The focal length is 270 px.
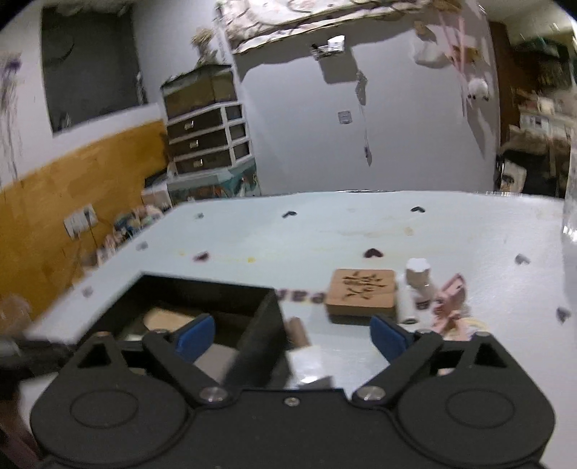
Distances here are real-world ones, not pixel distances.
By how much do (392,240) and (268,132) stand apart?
0.990 metres

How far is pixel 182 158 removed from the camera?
3.724 feet

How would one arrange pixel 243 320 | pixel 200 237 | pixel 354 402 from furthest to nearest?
pixel 200 237
pixel 243 320
pixel 354 402

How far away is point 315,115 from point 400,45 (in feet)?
1.625

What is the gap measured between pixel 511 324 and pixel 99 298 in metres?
0.624

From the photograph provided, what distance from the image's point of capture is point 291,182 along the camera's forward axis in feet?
4.178

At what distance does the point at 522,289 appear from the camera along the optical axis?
0.790 ft

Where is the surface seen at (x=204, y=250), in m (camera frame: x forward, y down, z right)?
(0.480, 0.000, -0.167)

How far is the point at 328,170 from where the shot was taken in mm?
1180

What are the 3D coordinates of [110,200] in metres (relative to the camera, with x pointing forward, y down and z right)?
(1.063, -0.239, -0.889)

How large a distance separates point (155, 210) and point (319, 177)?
786 mm

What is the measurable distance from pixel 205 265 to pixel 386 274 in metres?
0.290

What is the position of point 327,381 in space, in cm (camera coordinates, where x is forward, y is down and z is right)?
(20.4, 10.9, 2.7)

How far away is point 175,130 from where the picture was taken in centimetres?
106.3

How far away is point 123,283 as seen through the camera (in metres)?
0.429

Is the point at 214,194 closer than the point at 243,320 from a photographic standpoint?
No

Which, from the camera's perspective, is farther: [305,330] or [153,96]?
[153,96]

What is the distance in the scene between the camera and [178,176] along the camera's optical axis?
3.967ft

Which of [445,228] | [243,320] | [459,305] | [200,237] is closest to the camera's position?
[459,305]

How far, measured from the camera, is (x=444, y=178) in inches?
39.14

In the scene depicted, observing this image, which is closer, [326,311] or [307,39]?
[326,311]

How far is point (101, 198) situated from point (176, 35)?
94.2cm

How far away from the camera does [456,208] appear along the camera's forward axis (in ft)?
1.456
